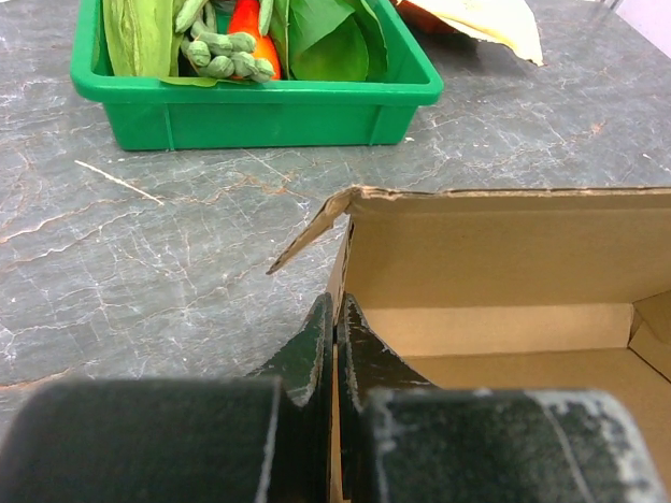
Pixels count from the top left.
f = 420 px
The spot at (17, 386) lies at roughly 198 millimetres from the camera.
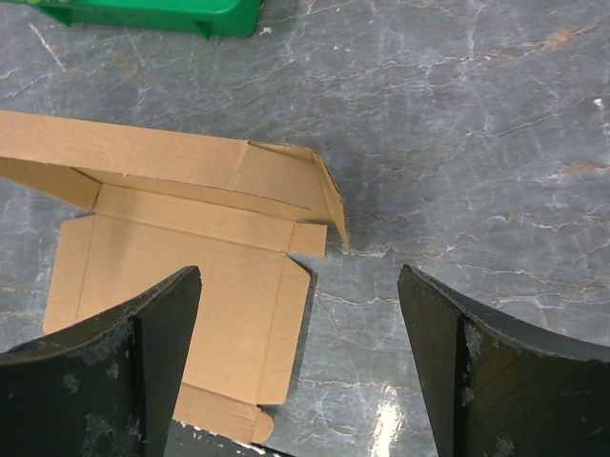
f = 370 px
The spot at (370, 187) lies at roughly 302 millimetres from the camera.
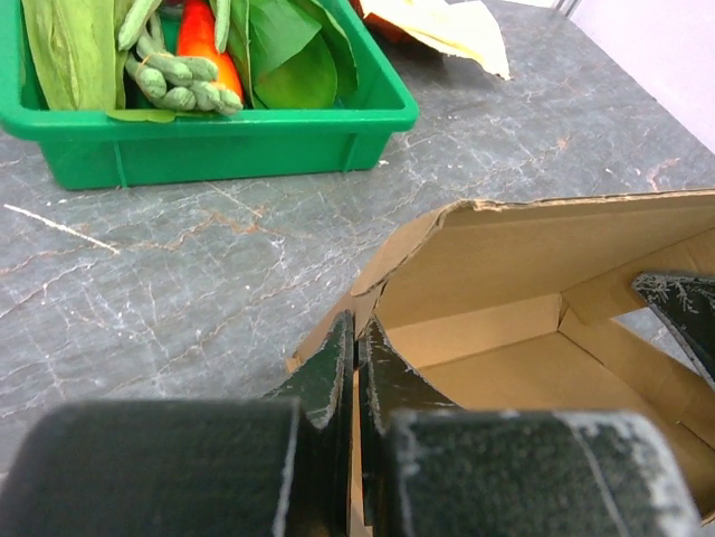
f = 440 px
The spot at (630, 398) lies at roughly 258 millimetres from the camera.
